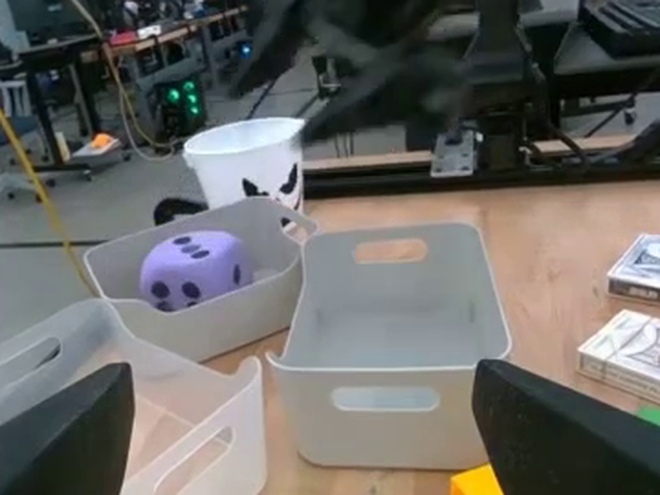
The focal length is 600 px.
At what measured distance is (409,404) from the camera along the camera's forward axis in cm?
36.6

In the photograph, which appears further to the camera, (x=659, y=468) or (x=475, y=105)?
(x=475, y=105)

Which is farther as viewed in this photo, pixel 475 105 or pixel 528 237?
pixel 475 105

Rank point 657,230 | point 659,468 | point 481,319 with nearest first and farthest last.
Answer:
point 659,468
point 481,319
point 657,230

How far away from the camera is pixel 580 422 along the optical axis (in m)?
0.082

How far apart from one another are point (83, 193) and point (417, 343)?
3822 millimetres

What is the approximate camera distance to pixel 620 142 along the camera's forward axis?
0.804 m

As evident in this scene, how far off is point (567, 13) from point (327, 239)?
0.780m

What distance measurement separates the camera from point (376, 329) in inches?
19.83

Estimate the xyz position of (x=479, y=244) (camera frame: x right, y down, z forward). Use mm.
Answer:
(110, -2, 466)

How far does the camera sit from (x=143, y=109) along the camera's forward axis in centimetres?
474.6

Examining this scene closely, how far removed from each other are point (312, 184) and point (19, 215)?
345.7 centimetres

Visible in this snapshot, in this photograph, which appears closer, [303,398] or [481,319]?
[303,398]

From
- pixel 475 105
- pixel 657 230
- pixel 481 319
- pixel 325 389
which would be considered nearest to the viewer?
pixel 325 389

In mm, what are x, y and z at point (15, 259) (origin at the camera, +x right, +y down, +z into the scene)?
(-1677, 59, 2969)

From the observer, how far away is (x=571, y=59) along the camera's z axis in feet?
3.478

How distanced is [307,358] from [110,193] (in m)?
3.640

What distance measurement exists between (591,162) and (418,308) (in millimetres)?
358

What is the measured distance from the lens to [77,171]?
4.205 meters

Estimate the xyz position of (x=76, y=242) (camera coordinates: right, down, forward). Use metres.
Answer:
(-1.371, -0.029, 3.058)

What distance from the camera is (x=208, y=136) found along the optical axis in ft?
2.360

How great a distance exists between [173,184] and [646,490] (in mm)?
3828

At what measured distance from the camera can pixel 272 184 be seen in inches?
25.35
